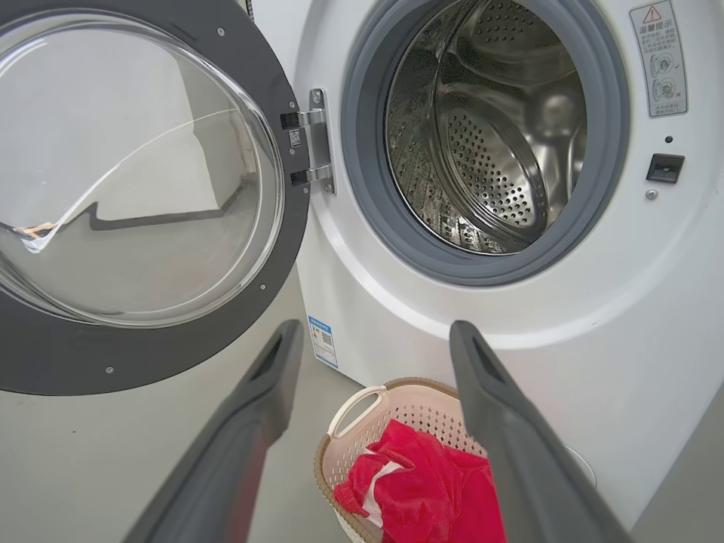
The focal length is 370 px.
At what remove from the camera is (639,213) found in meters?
0.308

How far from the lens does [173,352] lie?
45.1 cm

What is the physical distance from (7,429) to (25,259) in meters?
0.600

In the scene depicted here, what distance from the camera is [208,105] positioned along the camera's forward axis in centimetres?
40.6

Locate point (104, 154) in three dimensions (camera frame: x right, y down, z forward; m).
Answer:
(-0.257, -0.116, 0.361)

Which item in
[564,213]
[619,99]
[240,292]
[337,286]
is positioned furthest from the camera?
[337,286]

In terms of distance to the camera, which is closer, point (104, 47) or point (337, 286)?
point (104, 47)

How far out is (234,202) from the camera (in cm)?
45.7

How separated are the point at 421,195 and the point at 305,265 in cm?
26.0

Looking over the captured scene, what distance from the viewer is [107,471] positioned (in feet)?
1.929

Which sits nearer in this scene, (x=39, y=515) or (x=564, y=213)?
(x=564, y=213)

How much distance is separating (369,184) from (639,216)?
1.019ft

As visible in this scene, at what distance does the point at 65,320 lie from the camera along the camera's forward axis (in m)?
0.371

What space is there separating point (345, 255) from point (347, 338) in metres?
0.163

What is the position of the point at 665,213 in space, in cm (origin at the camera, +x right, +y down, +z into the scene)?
(24.7, -4.7, 29.5)

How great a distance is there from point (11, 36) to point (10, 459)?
0.708 m

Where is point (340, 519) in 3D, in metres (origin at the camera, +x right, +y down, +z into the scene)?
(-0.023, 0.258, 0.380)

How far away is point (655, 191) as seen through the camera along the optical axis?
293 mm

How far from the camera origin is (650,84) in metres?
0.269

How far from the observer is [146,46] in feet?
1.164

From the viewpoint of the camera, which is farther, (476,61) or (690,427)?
(476,61)

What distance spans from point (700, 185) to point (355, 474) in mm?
396

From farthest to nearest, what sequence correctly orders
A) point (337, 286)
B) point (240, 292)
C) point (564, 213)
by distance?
point (337, 286) > point (240, 292) > point (564, 213)
